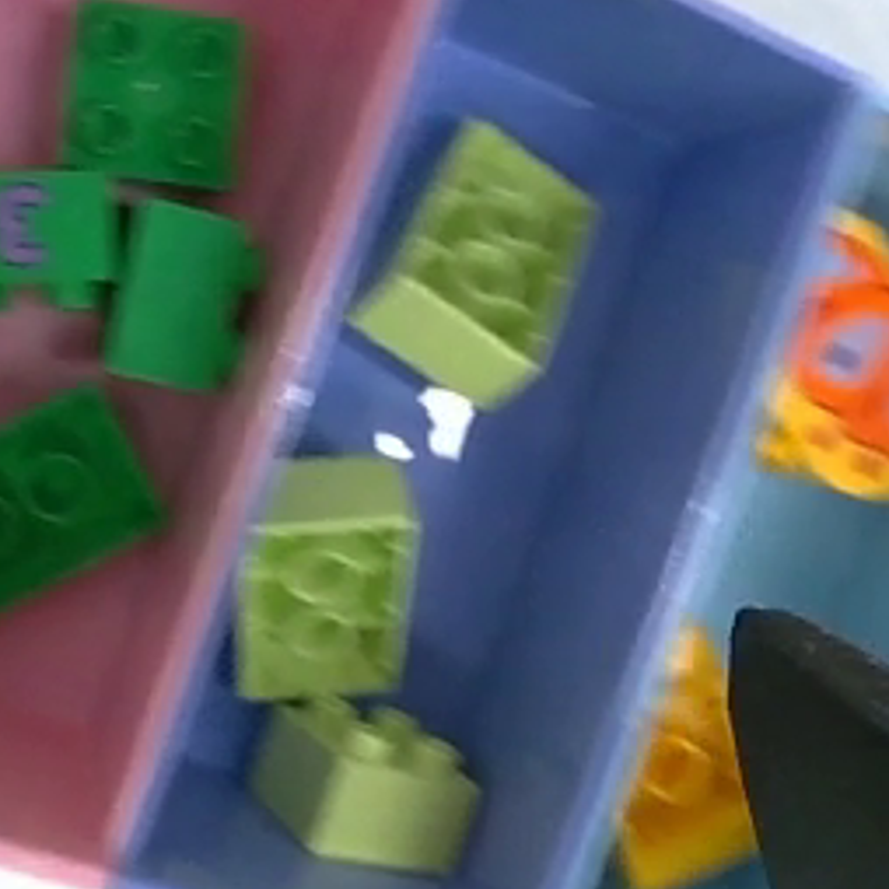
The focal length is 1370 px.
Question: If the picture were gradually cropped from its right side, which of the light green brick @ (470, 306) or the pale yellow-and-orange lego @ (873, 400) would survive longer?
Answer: the light green brick

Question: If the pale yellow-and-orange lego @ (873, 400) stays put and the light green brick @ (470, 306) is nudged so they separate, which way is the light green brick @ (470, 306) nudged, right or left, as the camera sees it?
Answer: left

